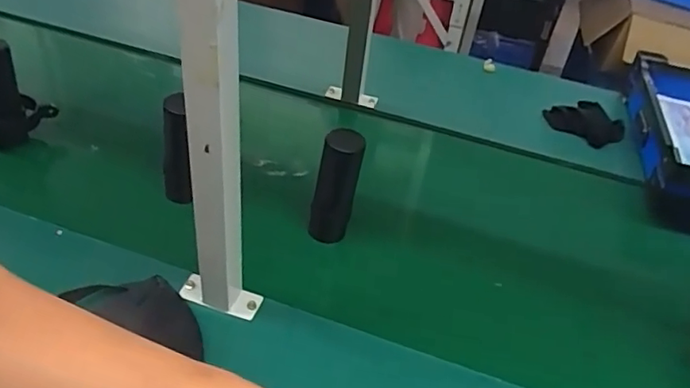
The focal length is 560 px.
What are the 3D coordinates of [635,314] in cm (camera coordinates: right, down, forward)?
(39.5, 16.4, 77.7)

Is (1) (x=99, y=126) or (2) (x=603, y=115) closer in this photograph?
(1) (x=99, y=126)

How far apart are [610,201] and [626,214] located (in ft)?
0.113

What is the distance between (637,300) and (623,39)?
1883 millimetres

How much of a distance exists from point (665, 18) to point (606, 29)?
22.2 cm

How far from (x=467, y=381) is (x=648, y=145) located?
2.175 feet

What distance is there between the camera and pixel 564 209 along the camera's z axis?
104.9 cm

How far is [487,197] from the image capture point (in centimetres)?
110.1

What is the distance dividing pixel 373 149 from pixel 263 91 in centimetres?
26.0

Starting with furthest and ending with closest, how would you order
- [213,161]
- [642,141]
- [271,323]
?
[642,141]
[271,323]
[213,161]

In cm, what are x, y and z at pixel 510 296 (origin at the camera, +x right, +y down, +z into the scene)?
(24.8, 15.4, 85.3)

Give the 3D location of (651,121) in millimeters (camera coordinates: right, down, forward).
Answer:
(586, -139, 1088)

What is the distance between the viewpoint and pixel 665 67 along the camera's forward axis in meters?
1.281

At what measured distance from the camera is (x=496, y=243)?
0.865m

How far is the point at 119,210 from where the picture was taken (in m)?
0.970

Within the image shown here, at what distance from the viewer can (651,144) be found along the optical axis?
1.059 meters

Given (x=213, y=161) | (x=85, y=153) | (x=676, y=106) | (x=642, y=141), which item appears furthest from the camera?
(x=676, y=106)

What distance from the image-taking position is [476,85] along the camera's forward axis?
4.314ft

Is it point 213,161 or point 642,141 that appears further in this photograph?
point 642,141

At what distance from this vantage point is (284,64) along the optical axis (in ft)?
4.514

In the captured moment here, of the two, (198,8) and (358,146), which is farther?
(358,146)

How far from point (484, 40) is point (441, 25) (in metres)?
0.987

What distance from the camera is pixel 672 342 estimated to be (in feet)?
2.483
